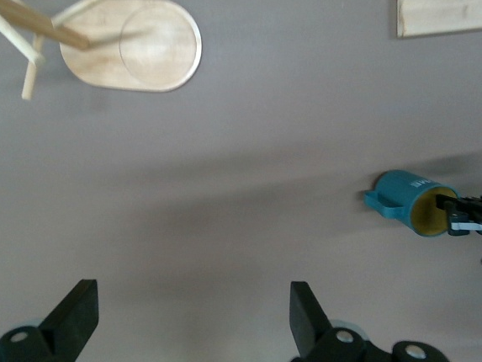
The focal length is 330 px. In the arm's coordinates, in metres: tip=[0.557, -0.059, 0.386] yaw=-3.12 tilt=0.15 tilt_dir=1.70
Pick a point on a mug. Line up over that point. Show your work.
Mug: at (402, 197)
Spot straight below the gripper: (205, 146)
Gap right in the picture ≈ 0.289 m
Gap up in the picture ≈ -0.066 m
Picture right, in the arm's axes = (cos(yaw), sin(yaw)) = (cos(-3.12), sin(-3.12)) = (-1.000, -0.022)
Picture up, in the arm's axes = (-sin(yaw), cos(yaw)) = (0.022, -1.000)
Move = gap right × picture right + gap up × picture up = 0.289 × (-1.000, -0.022) + (-0.066) × (0.022, -1.000) = (-0.290, 0.060) m
Goal = tip + move = (0.557, -0.059) + (-0.290, 0.060) = (0.267, 0.001) m
Length of the move = √((-0.290)² + 0.060²) = 0.296 m
Lined up already (within 0.02 m)? 0.296 ≥ 0.02, so no
